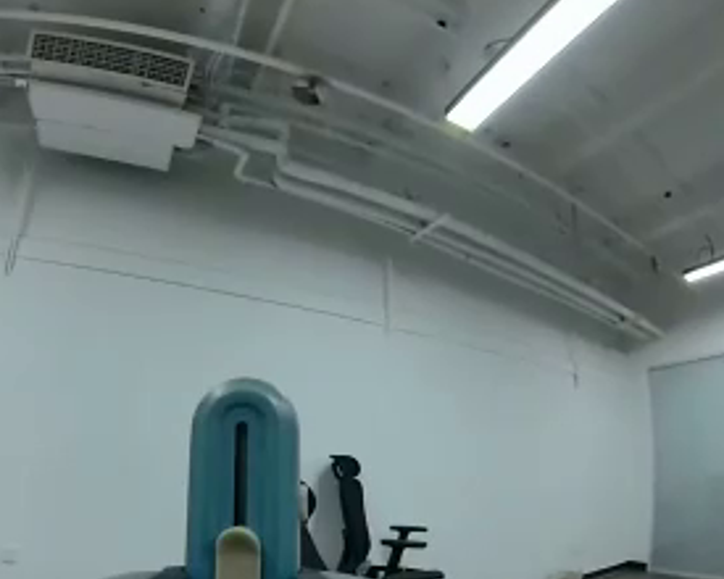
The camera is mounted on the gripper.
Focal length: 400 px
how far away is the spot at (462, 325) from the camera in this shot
About 6.92 metres.
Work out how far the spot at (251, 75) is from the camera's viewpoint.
About 4.97 metres.
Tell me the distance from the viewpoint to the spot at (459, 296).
About 7.15 metres.
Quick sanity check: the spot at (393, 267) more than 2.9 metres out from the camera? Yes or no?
Yes.
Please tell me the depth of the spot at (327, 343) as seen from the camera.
About 5.47 metres.
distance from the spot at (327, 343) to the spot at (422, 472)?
About 2.32 metres.
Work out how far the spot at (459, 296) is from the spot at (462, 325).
About 0.52 metres.
